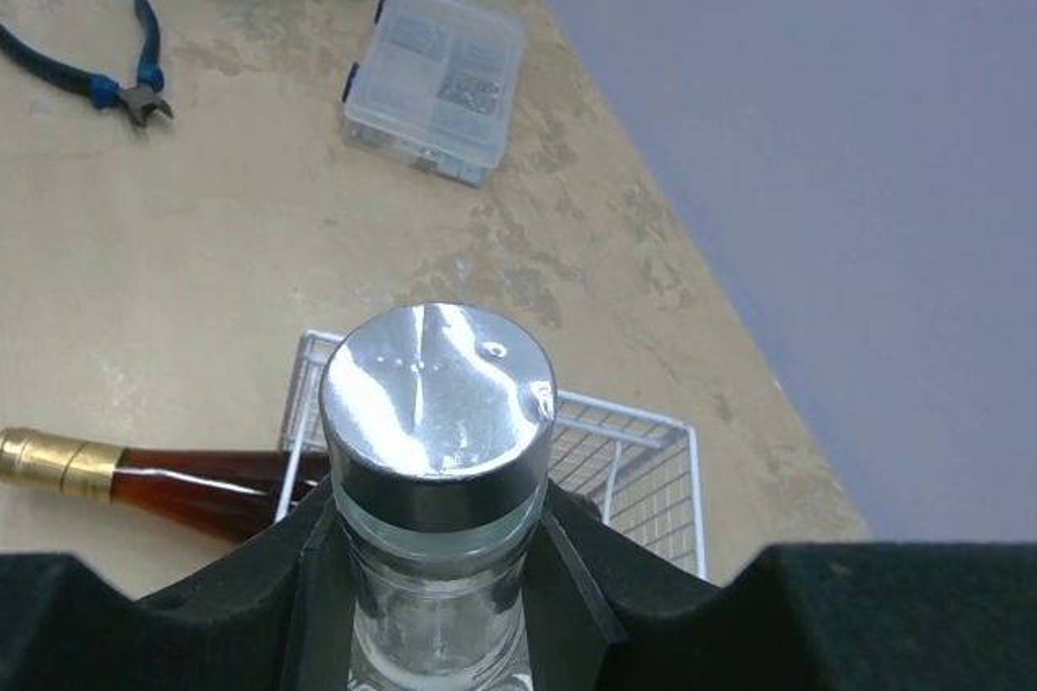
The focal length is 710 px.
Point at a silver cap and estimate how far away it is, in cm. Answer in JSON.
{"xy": [436, 393], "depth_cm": 9.6}
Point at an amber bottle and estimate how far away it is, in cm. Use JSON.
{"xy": [206, 488], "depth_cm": 36.2}
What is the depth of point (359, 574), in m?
0.113
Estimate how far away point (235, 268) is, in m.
0.503
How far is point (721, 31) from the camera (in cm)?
61.3
